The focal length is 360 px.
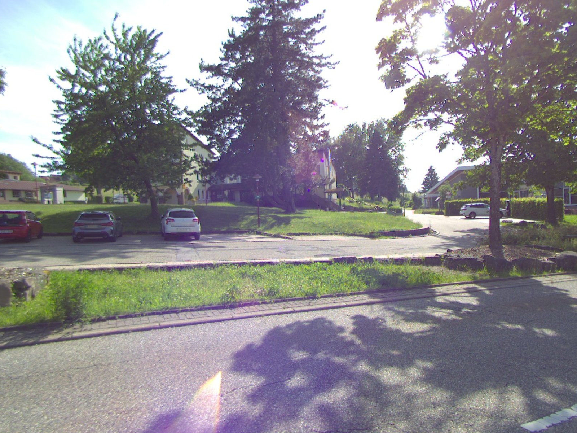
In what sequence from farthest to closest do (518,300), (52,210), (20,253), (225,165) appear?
(225,165) > (52,210) > (20,253) > (518,300)

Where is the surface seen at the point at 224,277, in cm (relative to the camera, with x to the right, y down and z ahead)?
(-131, 119, 726)

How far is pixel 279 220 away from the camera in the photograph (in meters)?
24.9

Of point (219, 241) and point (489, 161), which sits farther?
point (219, 241)

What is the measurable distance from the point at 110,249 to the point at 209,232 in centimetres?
836

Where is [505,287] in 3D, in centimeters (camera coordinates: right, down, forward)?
(462, 144, 750)

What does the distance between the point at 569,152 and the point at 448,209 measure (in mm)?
24524

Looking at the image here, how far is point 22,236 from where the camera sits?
53.8 feet

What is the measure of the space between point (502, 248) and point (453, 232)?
39.3 feet

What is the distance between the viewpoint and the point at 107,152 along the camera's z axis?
71.9ft

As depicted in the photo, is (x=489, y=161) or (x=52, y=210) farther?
(x=52, y=210)

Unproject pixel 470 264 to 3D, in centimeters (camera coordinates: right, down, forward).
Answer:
(498, 127, 967)

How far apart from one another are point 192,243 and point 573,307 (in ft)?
45.6

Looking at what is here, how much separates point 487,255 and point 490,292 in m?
2.76

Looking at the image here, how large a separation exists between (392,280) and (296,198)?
5577cm

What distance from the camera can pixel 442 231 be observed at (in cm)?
2284

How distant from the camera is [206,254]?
1259 cm

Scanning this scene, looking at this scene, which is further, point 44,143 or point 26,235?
point 44,143

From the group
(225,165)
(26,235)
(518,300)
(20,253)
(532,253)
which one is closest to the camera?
(518,300)

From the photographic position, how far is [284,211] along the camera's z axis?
2979 cm

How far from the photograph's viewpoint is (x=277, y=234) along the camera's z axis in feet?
67.4

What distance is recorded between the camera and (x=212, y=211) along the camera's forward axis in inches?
1041

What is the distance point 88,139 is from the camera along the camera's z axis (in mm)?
22636
